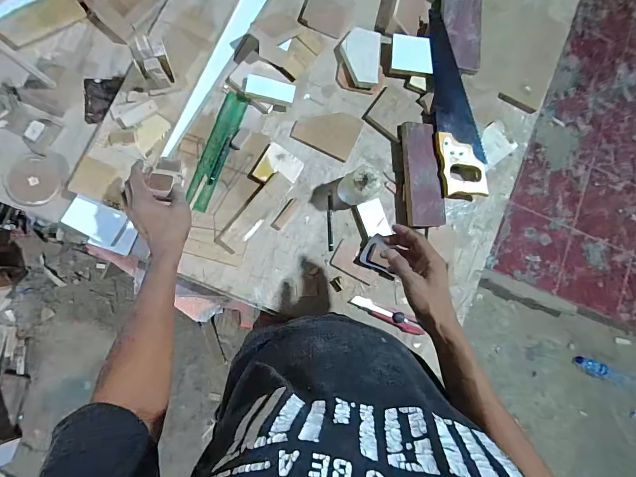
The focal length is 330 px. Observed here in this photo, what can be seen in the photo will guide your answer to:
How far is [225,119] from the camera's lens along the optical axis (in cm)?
67.7

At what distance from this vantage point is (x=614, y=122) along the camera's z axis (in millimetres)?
1401

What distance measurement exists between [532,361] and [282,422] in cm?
162.6

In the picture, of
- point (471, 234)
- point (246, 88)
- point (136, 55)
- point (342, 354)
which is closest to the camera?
point (342, 354)

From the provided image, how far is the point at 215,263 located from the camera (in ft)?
2.192

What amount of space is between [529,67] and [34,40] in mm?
1049

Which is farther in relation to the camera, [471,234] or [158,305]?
[471,234]

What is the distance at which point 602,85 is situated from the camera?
140.9 centimetres

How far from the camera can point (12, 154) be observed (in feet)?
2.040

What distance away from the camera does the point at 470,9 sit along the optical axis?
71.9cm

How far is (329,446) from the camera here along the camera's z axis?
227 mm

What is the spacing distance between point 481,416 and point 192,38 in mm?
778

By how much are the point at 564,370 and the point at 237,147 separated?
67.25 inches

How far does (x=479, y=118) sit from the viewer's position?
0.733 meters

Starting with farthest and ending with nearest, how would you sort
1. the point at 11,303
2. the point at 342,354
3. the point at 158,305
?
the point at 11,303 → the point at 158,305 → the point at 342,354

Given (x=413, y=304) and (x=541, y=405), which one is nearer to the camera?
(x=413, y=304)

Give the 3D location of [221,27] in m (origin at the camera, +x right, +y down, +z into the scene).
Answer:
(-0.189, -0.415, 0.650)

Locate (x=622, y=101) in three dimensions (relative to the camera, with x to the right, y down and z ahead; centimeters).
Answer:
(131.4, -59.2, 140.8)

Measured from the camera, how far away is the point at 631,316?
1423 mm

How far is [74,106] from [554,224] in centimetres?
166.3

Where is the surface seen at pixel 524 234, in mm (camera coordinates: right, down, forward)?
(866, -20, 1379)

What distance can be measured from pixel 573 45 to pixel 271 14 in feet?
4.664

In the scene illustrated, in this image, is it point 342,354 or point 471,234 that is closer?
point 342,354
